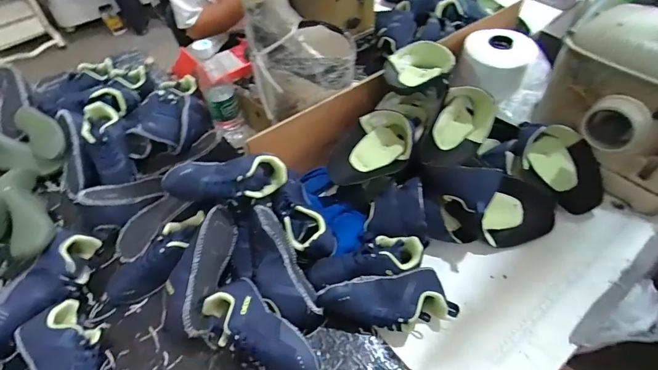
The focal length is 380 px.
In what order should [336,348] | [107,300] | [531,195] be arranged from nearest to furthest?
[336,348] → [107,300] → [531,195]

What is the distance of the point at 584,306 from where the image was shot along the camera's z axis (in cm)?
62.0

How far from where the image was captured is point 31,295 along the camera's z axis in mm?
578

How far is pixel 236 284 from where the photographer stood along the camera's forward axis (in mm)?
580

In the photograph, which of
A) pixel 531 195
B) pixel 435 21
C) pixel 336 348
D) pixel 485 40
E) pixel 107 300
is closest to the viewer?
pixel 336 348

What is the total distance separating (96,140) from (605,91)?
95.0 cm

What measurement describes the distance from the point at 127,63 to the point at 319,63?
2.278ft

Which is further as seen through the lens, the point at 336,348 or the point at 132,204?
the point at 132,204

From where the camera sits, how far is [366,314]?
56.4 centimetres

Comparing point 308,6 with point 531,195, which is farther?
point 308,6

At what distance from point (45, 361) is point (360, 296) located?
1.444 feet

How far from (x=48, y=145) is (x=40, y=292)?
350 millimetres

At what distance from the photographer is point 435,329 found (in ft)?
1.974

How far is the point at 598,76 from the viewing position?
0.683 meters

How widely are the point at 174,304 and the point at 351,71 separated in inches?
21.15

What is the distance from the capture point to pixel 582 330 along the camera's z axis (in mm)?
608

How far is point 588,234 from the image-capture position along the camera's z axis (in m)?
0.712

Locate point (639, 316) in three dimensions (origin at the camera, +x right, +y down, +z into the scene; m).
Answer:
(0.538, 0.227, 0.660)

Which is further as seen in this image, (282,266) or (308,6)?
(308,6)

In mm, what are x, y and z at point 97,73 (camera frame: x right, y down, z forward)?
(-578, -279, 948)

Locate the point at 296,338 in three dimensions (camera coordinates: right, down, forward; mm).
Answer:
(-45, 211, 525)

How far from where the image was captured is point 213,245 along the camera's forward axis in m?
0.604

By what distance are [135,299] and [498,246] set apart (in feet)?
2.066
